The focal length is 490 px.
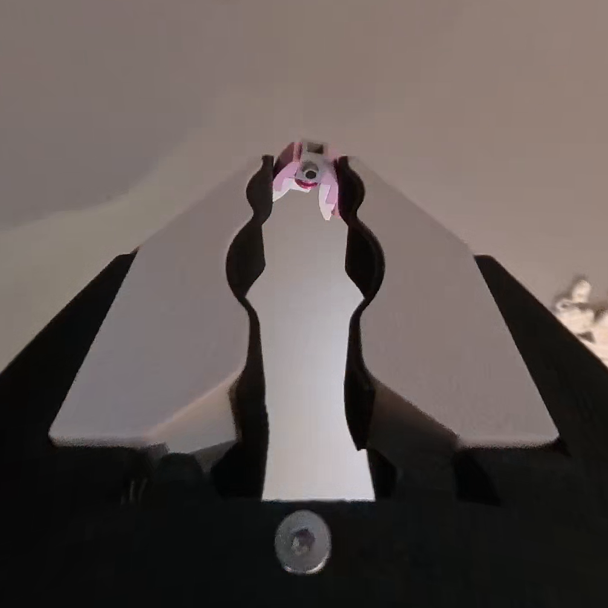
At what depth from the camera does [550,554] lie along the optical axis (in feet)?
0.18

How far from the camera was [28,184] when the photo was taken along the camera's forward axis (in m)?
0.18

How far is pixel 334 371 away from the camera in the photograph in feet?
0.96

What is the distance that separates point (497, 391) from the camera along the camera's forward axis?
2.89 inches

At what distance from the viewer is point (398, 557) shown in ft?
0.18

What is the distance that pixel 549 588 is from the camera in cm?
5.4

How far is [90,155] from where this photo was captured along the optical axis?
0.18m

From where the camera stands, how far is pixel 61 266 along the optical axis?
0.21 metres
